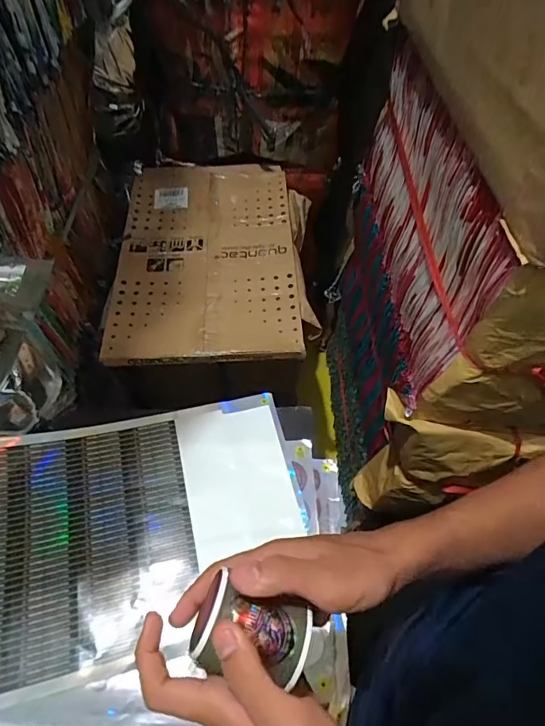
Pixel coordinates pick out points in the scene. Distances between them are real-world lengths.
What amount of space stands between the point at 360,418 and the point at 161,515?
0.669 meters

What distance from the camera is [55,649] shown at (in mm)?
530

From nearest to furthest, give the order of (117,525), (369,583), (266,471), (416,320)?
(369,583), (117,525), (266,471), (416,320)

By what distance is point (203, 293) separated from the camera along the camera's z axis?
82.6 centimetres

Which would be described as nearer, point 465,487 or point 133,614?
point 133,614

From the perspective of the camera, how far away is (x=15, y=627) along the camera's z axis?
540 millimetres

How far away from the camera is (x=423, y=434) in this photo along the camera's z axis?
2.440 ft

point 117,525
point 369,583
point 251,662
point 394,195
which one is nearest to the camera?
point 251,662

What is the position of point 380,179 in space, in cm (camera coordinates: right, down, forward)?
(24.5, -41.4, 102.8)

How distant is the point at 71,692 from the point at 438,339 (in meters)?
0.651

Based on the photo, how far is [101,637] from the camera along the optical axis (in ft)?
1.774

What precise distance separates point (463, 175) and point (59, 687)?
30.88 inches

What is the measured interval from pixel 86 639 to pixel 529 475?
51.8 cm

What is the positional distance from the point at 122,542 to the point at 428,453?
1.654 feet

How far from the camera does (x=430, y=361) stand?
709 mm

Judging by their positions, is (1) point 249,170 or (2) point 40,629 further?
(1) point 249,170

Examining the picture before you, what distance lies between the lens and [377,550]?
311 mm

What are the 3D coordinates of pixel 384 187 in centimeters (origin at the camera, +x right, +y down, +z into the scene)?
(25.7, -40.2, 103.8)

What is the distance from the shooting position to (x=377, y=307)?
103.3 cm

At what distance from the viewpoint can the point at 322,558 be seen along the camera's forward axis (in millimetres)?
290

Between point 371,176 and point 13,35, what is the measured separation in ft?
2.534

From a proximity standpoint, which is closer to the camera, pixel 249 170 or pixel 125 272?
pixel 125 272

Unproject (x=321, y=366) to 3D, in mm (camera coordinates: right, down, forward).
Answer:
(181, 13, 1687)
